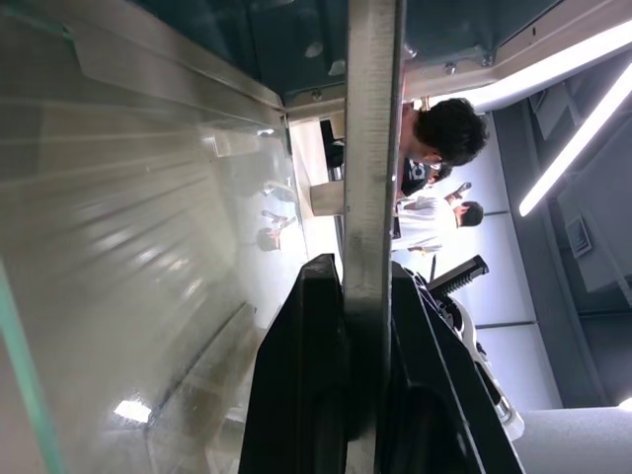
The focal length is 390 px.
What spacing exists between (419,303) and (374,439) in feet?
0.08

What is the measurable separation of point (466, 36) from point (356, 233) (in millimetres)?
252

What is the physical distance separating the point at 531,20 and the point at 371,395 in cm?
26.7

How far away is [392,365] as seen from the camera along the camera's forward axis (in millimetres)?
64

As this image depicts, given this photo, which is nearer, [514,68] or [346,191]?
[346,191]

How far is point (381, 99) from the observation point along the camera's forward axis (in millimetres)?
59

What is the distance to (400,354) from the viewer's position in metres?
0.06

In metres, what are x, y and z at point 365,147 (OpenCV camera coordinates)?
(0.008, -0.014, 0.061)

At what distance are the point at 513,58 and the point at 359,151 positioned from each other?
259 millimetres

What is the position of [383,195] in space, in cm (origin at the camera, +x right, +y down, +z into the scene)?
(1.1, -0.7, 6.1)

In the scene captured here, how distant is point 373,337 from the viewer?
0.07 m

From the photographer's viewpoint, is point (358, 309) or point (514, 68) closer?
point (358, 309)

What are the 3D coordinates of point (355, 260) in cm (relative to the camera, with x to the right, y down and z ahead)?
(0.7, 0.4, 6.3)

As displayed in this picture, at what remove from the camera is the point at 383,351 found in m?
0.06

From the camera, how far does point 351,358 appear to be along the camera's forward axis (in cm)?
6.3

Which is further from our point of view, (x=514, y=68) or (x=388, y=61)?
(x=514, y=68)

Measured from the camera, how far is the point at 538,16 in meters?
0.23

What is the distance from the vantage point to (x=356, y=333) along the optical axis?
0.07 meters

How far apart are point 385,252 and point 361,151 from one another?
0.64 inches

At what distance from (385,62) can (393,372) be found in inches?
1.90

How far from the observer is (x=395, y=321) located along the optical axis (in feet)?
0.22
